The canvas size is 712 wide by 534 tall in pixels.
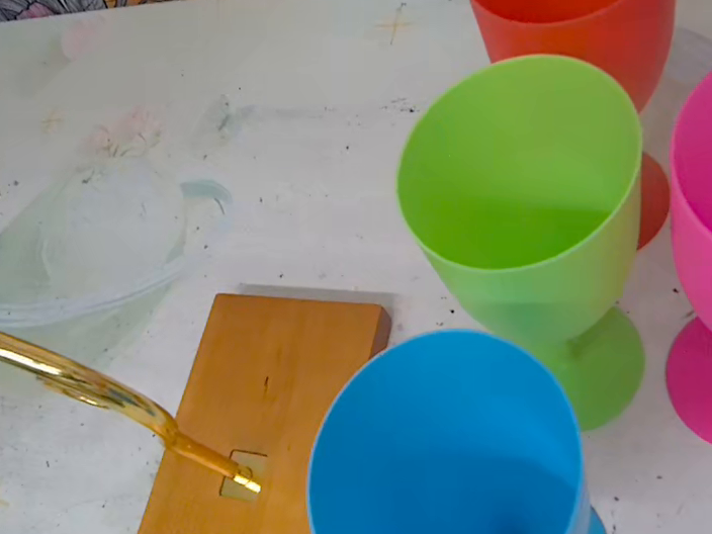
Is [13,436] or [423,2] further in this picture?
[423,2]

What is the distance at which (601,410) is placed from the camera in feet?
1.110

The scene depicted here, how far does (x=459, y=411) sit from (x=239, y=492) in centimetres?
19.0

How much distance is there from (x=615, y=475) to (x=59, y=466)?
361mm

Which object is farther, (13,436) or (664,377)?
(13,436)

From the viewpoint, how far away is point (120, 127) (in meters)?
0.610

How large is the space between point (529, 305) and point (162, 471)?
267mm

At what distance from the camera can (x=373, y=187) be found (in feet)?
1.543

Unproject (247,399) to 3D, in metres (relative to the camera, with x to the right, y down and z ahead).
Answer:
(-0.064, 0.077, 0.406)

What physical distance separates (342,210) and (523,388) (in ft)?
0.900

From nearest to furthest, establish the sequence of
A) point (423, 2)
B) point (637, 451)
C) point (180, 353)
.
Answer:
point (637, 451) → point (180, 353) → point (423, 2)

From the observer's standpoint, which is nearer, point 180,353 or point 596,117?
point 596,117

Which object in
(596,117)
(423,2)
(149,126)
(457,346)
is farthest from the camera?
(149,126)

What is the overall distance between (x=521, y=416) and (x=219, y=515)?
0.706 ft

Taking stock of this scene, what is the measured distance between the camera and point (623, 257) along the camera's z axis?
0.755 feet

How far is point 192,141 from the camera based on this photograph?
56.7cm

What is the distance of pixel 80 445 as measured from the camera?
1.527 ft

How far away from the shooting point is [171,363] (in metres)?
0.470

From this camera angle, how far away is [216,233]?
509mm

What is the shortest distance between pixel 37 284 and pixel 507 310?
0.440 metres

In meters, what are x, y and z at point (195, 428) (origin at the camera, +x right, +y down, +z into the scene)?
(-0.095, 0.093, 0.410)

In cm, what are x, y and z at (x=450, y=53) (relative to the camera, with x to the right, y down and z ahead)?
(6.9, -13.8, 50.0)

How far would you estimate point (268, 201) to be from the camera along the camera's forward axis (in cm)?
50.4
